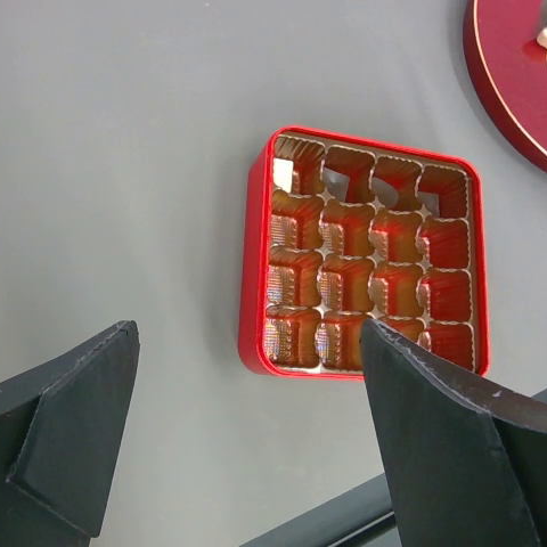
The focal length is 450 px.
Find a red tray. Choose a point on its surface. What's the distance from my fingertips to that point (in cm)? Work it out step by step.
Where the fingertips would meet: pixel (248, 331), depth ~ 14.9 cm
Red tray: pixel (365, 228), depth ~ 36.3 cm
Forward = object depth - fingertip depth = 36.3 - 14.9 = 21.4 cm
Right of the fingertips ~ 9.7 cm
Down from the fingertips ~ -5.7 cm
Total distance = sqrt(forward**2 + right**2 + down**2) = sqrt(21.4**2 + 9.7**2 + (-5.7)**2) = 24.2 cm
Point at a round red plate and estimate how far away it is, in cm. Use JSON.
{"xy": [541, 97], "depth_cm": 47.6}
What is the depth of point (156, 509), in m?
0.31
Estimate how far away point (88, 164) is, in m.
0.34
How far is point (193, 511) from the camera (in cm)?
31.9
